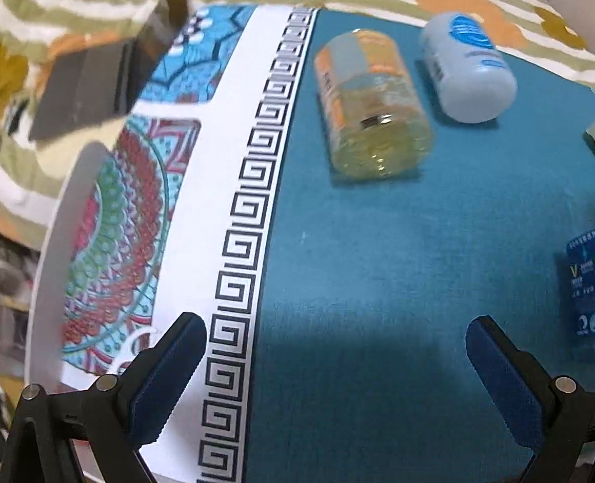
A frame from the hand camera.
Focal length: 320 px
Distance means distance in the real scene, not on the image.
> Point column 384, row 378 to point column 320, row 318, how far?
Approximately 4.9 centimetres.
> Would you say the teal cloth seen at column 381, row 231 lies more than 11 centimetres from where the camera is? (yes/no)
Yes.
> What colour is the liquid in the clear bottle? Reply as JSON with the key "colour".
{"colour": "yellow"}
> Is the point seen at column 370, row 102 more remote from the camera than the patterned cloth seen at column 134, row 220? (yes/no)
No.
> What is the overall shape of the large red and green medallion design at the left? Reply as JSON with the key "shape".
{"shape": "round"}
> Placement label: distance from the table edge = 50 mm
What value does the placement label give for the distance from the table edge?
50 mm
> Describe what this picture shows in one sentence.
A gripper's two fingers reach over a teal surface with a Greek key border, where a clear bottle of yellowish liquid, a white container and a partly visible blue item lie.
